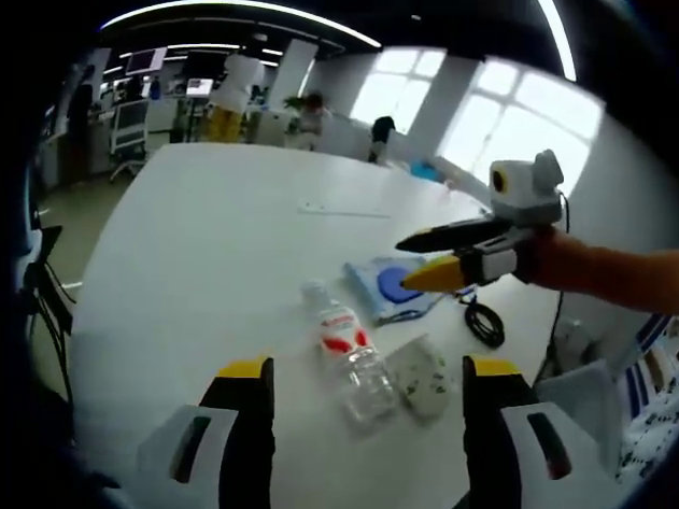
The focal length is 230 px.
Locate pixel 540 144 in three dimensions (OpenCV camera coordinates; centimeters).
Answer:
(211.3, -123.6, 151.8)

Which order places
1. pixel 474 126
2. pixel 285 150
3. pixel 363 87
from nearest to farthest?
pixel 285 150 → pixel 474 126 → pixel 363 87

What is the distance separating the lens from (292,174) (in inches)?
26.87

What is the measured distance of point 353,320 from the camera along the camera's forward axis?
23.5 cm

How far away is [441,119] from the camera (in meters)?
2.49

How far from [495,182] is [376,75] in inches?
179.13

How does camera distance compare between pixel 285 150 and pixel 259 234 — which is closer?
pixel 259 234

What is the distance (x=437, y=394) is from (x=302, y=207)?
463 millimetres

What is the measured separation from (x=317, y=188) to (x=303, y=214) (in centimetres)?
18.2

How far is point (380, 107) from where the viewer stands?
3.34 meters

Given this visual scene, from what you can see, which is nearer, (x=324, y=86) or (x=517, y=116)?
(x=517, y=116)

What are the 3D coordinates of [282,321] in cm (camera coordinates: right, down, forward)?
(-7.2, 8.2, 27.0)

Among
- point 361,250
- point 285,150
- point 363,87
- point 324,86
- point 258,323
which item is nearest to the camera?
point 258,323

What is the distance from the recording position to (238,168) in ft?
2.01

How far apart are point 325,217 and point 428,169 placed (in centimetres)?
175.5

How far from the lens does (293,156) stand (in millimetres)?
855

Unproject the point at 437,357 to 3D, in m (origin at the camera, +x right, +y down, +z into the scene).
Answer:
(0.103, 0.110, 0.210)

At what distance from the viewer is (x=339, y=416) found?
0.19 meters

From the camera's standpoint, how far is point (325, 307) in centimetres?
25.7

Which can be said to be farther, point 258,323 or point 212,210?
point 212,210

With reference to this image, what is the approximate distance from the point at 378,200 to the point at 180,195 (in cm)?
58.2

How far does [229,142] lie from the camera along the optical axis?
7.288 ft

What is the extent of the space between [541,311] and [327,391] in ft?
2.47
